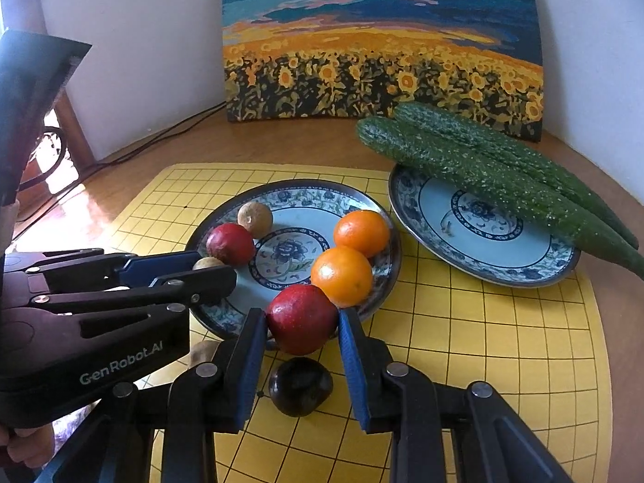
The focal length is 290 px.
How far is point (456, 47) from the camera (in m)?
0.275
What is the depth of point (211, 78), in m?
0.436
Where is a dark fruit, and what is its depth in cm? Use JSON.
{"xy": [299, 384], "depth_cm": 11.3}
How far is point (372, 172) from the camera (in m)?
0.260
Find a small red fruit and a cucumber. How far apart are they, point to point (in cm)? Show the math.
Small red fruit: pixel (302, 319), depth ≈ 11.1 cm
Cucumber: pixel (436, 156), depth ≈ 18.9 cm
Difference across the image ≈ 13.7 cm
Depth difference = 18.9 − 11.1 = 7.8 cm
Straight-line distance = √(difference across the image² + depth difference²) = √(13.7² + 7.8²) = 15.8 cm
